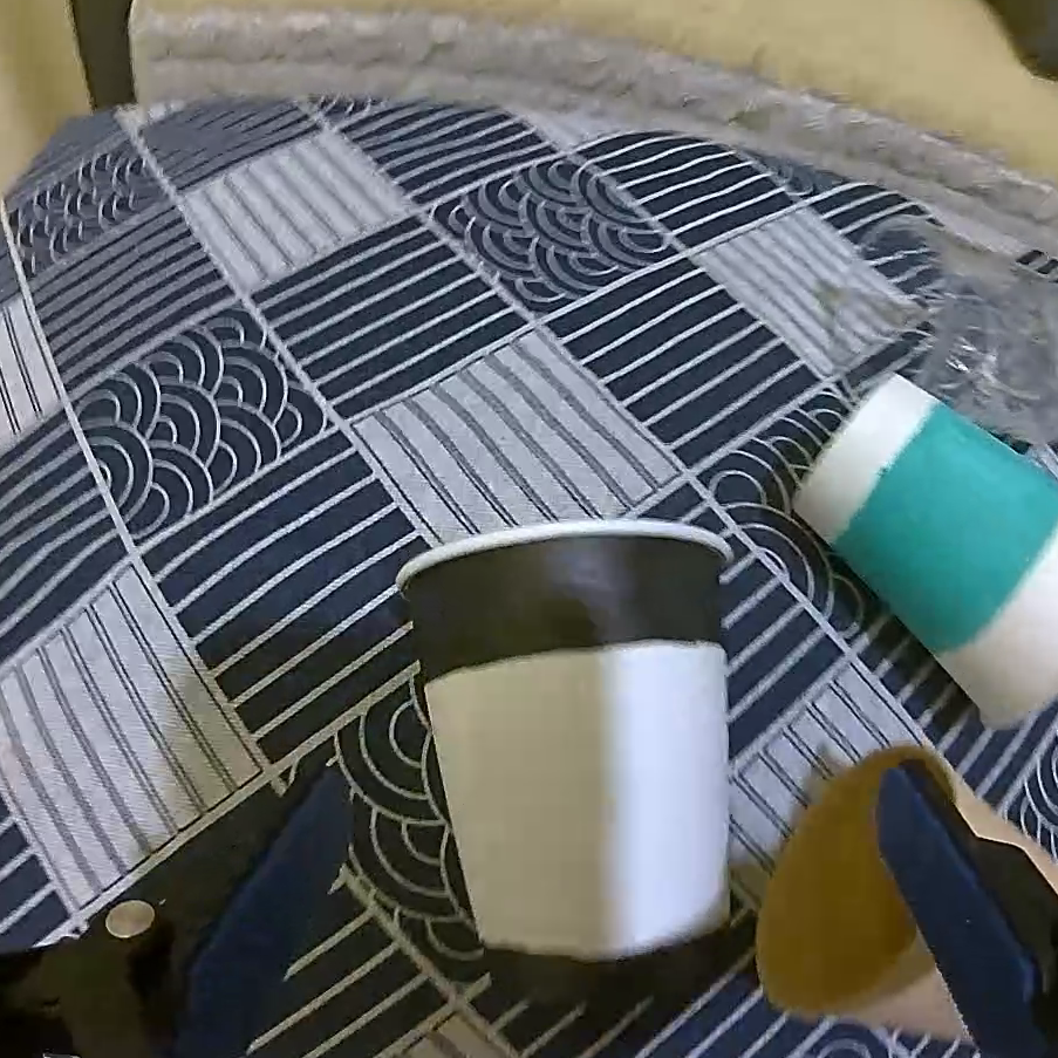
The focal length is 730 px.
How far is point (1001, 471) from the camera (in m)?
0.17
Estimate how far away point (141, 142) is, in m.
0.24
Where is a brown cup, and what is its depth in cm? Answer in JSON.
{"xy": [840, 948], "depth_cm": 14.6}
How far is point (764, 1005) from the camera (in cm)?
16.9
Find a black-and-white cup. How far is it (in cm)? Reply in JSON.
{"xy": [567, 646], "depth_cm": 12.7}
